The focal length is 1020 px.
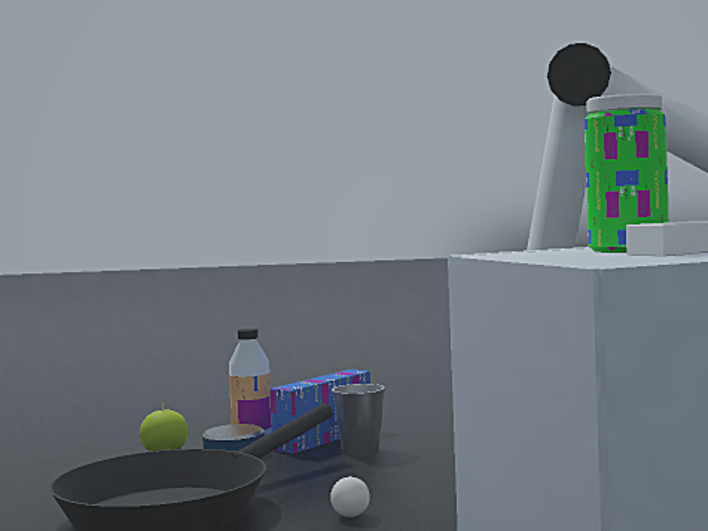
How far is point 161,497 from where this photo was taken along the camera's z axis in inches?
48.46

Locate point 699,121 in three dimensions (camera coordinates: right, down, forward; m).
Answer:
(0.502, -0.209, 1.463)

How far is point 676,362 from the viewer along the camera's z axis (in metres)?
0.794

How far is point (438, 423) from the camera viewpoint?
5.189 ft

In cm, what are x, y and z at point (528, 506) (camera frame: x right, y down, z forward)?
(15.3, 21.1, 89.6)

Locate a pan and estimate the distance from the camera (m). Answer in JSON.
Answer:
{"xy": [170, 485], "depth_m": 1.272}

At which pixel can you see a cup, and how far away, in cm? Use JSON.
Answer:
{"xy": [359, 417], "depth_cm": 138.9}

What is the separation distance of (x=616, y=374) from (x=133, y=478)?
70.0cm

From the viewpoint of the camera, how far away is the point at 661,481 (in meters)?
0.794

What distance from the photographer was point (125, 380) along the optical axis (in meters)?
2.116

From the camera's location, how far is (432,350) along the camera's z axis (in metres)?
2.342

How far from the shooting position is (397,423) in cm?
159.5

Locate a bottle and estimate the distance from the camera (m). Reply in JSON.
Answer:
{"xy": [250, 383], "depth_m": 1.508}

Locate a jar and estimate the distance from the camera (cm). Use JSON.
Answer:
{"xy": [625, 167], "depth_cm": 95.9}

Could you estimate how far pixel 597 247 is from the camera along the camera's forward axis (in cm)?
98.6
